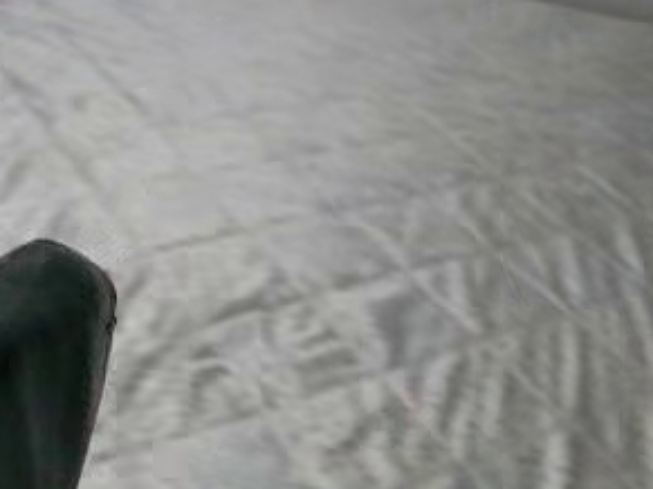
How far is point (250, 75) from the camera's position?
40.88 inches

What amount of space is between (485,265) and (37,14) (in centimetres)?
64.7

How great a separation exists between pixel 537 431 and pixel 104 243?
376 millimetres

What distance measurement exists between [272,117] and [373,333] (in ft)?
1.11

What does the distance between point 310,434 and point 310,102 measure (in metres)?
0.48

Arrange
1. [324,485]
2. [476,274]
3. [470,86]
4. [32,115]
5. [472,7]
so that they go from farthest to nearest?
[472,7]
[470,86]
[32,115]
[476,274]
[324,485]

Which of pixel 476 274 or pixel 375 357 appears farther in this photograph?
pixel 476 274

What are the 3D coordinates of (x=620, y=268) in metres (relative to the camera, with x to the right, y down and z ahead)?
(0.263, 0.021, 0.818)

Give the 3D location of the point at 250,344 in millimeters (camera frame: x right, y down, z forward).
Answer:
(-57, 74, 680)

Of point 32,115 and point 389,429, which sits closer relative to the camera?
point 389,429

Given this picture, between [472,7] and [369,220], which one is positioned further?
[472,7]

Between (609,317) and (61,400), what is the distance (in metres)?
0.72

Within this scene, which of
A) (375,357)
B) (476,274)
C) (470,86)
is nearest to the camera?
(375,357)

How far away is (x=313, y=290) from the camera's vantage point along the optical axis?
29.15 inches

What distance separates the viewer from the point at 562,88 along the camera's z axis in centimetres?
111.0

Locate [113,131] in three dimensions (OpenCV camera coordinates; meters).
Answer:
(-0.210, -0.111, 0.904)

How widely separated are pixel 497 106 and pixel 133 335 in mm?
553

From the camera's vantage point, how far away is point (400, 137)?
95.8 centimetres

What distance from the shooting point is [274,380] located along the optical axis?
0.65 meters

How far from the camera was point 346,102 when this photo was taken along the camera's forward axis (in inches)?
39.74

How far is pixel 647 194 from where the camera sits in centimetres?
93.0

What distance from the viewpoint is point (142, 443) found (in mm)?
593

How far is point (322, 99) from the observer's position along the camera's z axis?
100.8 cm
